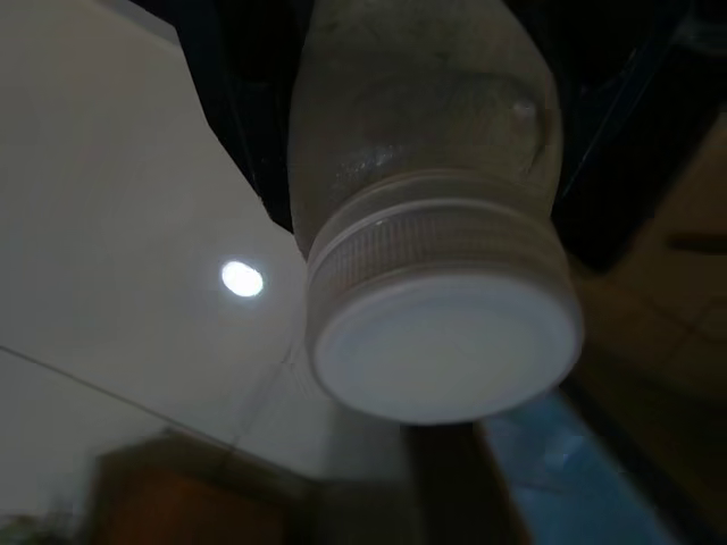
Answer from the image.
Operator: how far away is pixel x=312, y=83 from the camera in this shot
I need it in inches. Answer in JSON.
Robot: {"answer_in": 2.8}
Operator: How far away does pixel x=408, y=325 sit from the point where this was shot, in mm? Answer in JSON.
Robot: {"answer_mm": 61}
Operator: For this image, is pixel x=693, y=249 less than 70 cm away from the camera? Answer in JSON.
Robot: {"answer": false}
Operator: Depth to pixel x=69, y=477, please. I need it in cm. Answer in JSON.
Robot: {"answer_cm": 84.3}
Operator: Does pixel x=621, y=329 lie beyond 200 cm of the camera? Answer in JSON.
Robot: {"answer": false}
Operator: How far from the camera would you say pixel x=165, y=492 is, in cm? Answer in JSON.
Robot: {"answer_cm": 82.1}
